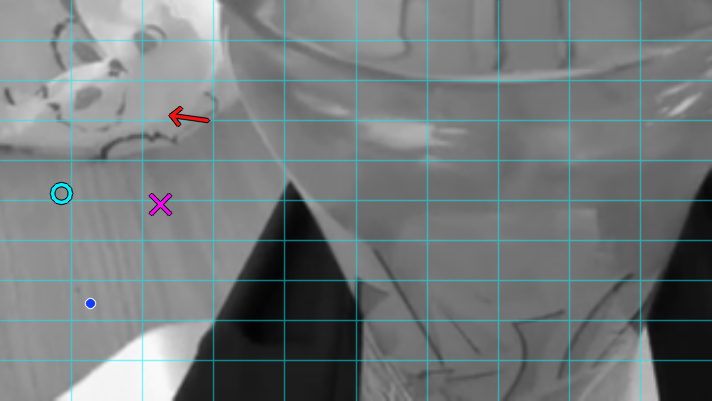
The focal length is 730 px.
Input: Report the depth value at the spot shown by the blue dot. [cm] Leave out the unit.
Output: 26.1
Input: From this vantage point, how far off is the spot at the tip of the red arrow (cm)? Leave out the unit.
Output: 32.4
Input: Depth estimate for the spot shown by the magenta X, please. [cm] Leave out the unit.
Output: 31.4
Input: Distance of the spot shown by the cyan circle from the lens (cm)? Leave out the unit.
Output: 28.5
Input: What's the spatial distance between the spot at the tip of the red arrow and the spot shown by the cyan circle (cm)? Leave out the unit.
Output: 5.9
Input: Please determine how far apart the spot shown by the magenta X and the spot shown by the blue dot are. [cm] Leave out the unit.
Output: 6.3
